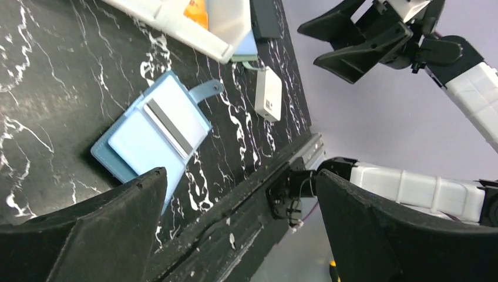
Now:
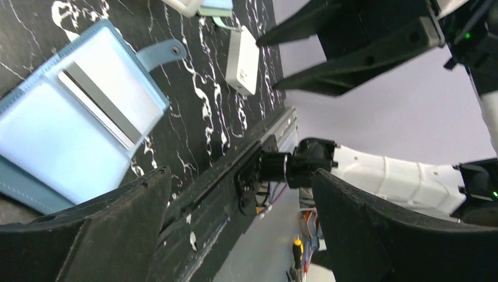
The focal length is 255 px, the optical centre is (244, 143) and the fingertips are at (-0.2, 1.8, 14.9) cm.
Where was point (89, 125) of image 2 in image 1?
[161, 139]
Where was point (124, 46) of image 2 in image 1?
[181, 87]
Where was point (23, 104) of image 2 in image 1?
[126, 124]
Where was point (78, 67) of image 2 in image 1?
[154, 101]
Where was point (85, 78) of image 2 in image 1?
[158, 108]
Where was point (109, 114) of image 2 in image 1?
[172, 133]
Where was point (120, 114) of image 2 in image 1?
[179, 133]
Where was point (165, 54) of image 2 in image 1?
[208, 91]
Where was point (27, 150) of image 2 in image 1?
[128, 152]
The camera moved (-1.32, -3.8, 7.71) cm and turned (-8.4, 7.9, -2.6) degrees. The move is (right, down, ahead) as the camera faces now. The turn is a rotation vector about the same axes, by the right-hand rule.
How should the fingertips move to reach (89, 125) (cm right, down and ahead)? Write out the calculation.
Same point in image 1: (161, 139)
Lens distortion: small
With the camera's turn undone = (161, 139) rotated by (8.4, -7.9, 2.6) degrees = (120, 95)
Disparity in x = 120 - 89 = 31 px
Pixels from centre = 120 - 244 = -124 px
Depth = (focal length × move right - pixels from centre × move ahead) / disparity = (255 × (-1.32) - (-124) × 7.71) / 31 = (-336.6 - (-956.04)) / 31 = 619.44 / 31 = 20.0 cm
Right of the camera = (x - centre x) × depth / focal length = (89 - 244) × 20.0 / 255 = -12.2 cm
Down from the camera = (y - centre y) × depth / focal length = (125 - 143) × 20.0 / 255 = -1.4 cm
From the fingertips = (right, down, depth) - fingertips = (-12.2, -1.4, 20.0) - (-0.2, 1.8, 14.9) = (-12.0, -3.2, 5.1) cm
Between the fingers? no
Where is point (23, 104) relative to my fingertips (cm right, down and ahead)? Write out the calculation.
Same point in image 1: (126, 124)
Lens distortion: small
With the camera's turn undone = (126, 124) rotated by (8.4, -7.9, 2.6) degrees = (78, 76)
Disparity in x = 78 - 23 = 55 px
Pixels from centre = 78 - 244 = -166 px
Depth = (focal length × move right - pixels from centre × move ahead) / disparity = (255 × (-1.32) - (-166) × 7.71) / 55 = (-336.6 - (-1279.86)) / 55 = 943.26 / 55 = 17.2 cm
Right of the camera ≈ -15.2 cm
Down from the camera ≈ -2.7 cm
From the fingertips = (right, down, depth) - fingertips = (-15.2, -2.7, 17.2) - (-0.2, 1.8, 14.9) = (-15.0, -4.5, 2.3) cm
Between the fingers? no
